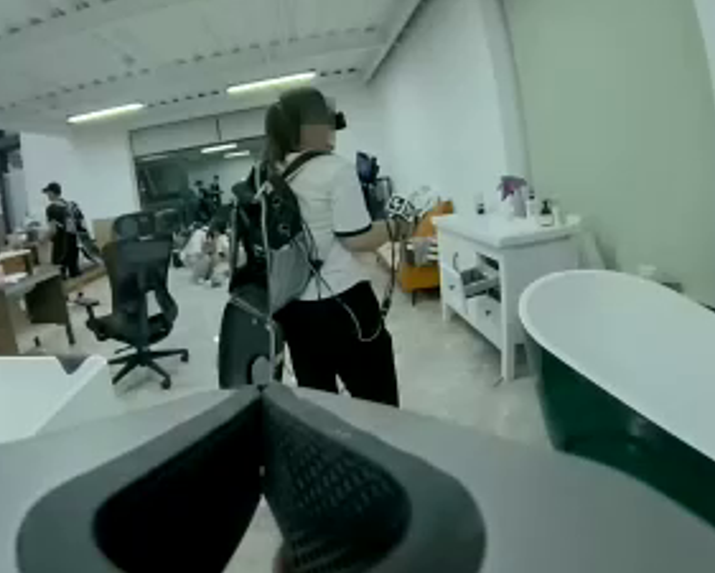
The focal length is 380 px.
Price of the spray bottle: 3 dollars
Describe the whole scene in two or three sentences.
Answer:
The photo shows a large indoor space with white walls, a pale green wall section and long ceiling lights. A person in a white top and black trousers stands in the middle, between an office chair on the left and a white cabinet and a bathtub on the right. Other people are in the background, and dark gripper parts fill the bottom of the view.
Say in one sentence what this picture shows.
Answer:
A person with a backpack and a head-mounted device stands in a bright indoor workspace, seen from a gripper-mounted camera.
the depth at the standing person seen at 314,240?
Answer:
3.8 ft
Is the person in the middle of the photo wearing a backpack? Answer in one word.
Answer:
Yes
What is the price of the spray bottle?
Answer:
The spray bottle costs 3 dollars.
